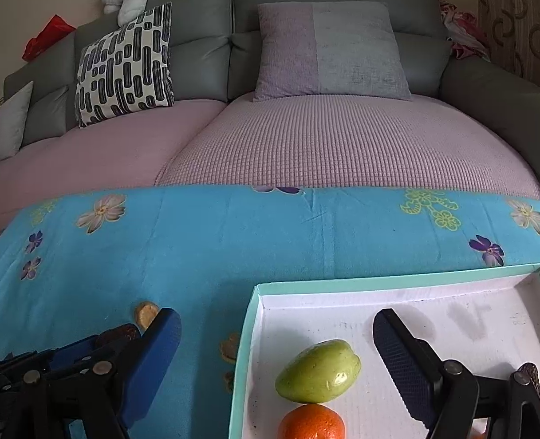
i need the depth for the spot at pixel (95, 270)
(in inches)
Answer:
10.1in
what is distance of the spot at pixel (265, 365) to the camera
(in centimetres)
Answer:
17.2cm
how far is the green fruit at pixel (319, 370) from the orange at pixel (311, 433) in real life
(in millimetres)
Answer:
38mm
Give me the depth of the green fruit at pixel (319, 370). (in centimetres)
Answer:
13.5cm
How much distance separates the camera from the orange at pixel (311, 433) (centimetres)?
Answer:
10.8cm
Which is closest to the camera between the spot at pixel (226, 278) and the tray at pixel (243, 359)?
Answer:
the tray at pixel (243, 359)
